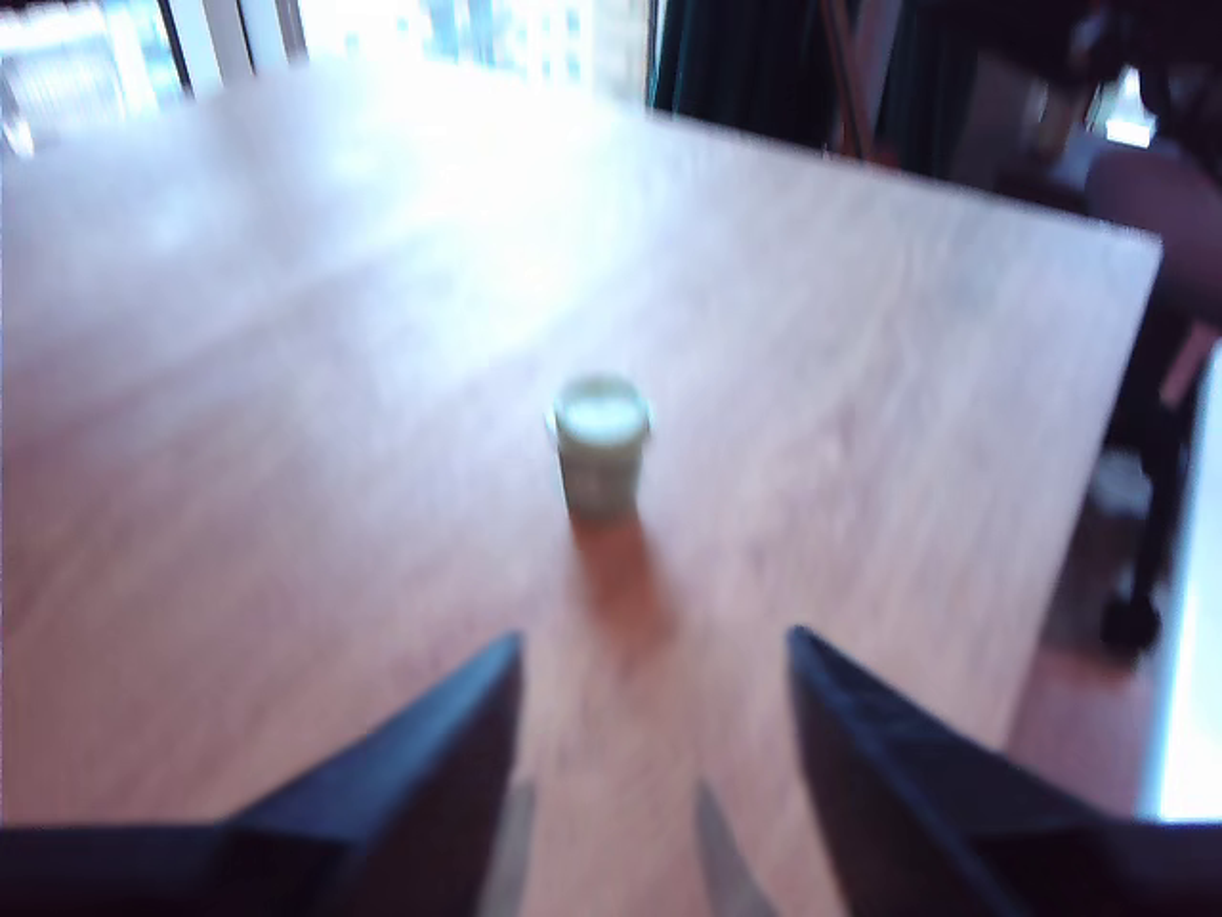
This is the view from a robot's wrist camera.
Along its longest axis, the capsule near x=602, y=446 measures 53 millimeters.
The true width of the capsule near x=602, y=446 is 29 millimeters.
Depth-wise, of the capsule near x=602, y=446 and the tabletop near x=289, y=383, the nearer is the capsule.
